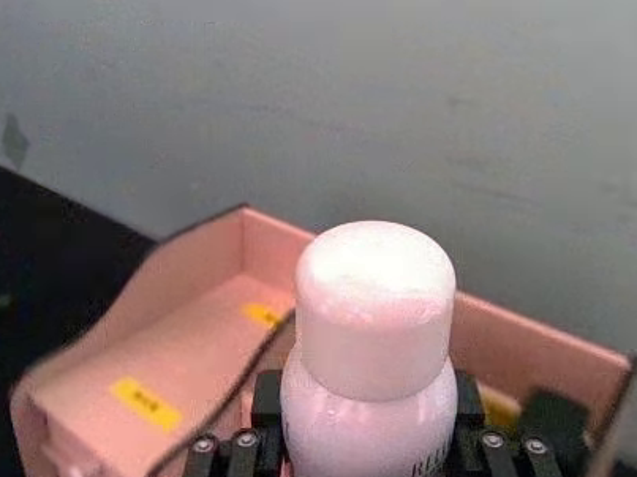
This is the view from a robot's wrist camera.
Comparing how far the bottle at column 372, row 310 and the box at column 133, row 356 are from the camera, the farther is the box.
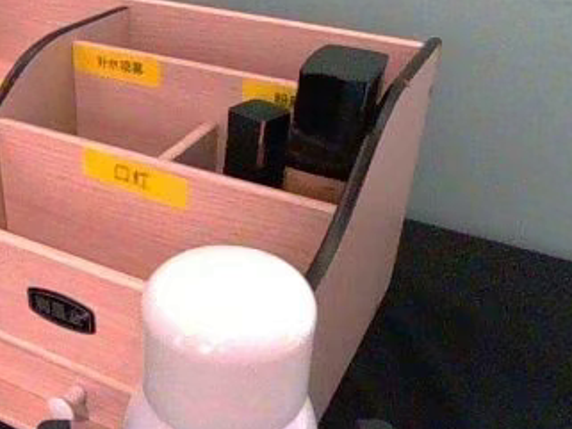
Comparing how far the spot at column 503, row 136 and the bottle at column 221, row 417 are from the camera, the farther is the spot at column 503, row 136.
